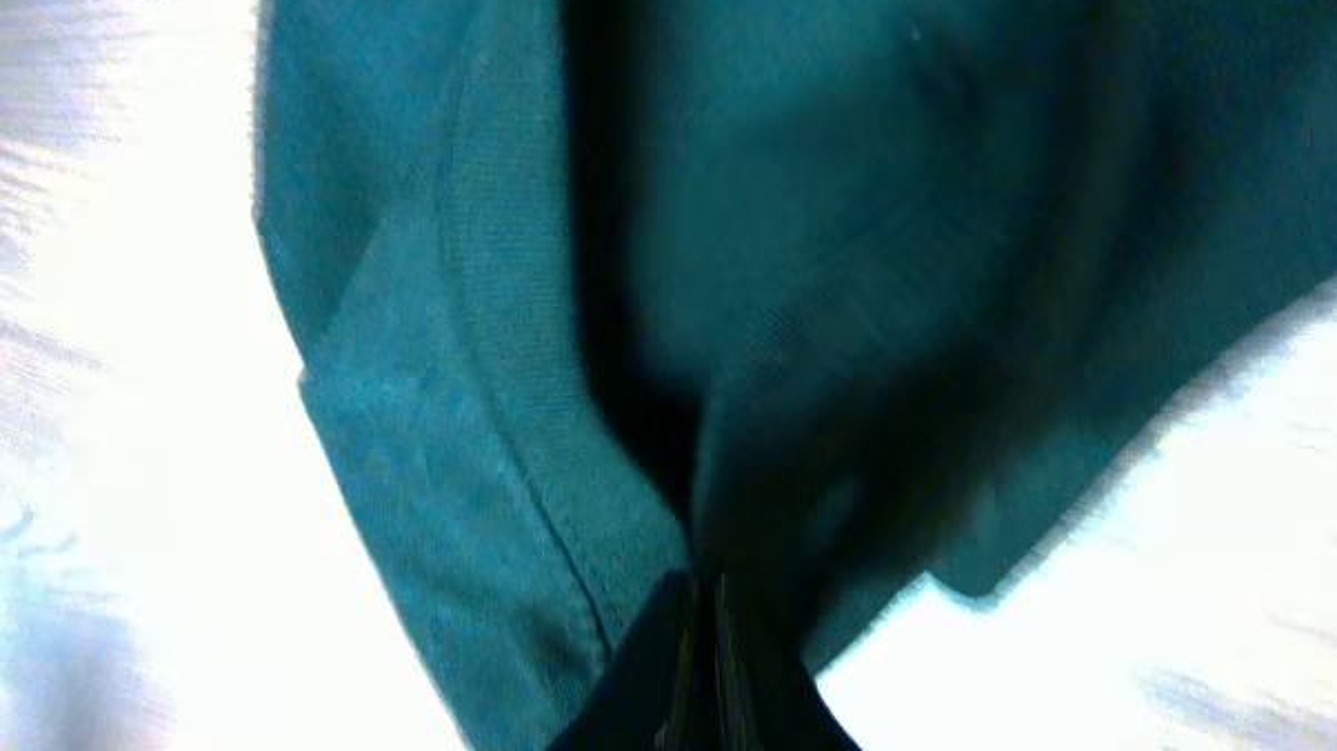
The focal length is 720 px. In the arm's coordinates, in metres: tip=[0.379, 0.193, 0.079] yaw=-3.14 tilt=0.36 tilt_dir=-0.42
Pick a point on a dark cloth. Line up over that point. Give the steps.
Dark cloth: at (771, 241)
Spot straight below the gripper: (816, 411)
Error right in the image ≈ -0.014 m
Error up in the image ≈ 0.038 m
Image right, in the arm's axes = (cos(yaw), sin(yaw)) = (cos(-3.14), sin(-3.14)) = (-1.000, -0.002)
Image up, in the arm's axes = (-sin(yaw), cos(yaw)) = (0.002, -1.000)
Move = error right * image right + error up * image up = -0.014 * (-1.000, -0.002) + 0.038 * (0.002, -1.000) = (0.014, -0.038) m
Target = tip + move = (0.379, 0.193) + (0.014, -0.038) = (0.393, 0.155) m
Length of the move = sqrt(0.014^2 + (-0.038)^2) = 0.040 m
Already lined up (within 0.02 m)? 0.040 >= 0.02, so no
